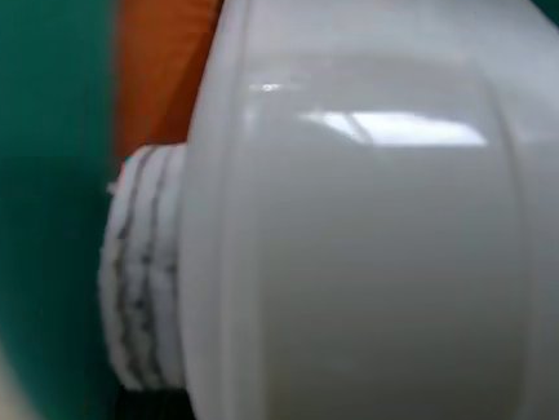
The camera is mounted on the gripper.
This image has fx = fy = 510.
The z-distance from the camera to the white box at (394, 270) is 52 millimeters.
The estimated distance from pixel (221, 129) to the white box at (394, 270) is 24 millimeters.
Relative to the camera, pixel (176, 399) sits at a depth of 63 millimeters.
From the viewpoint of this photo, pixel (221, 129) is 56 millimeters away.
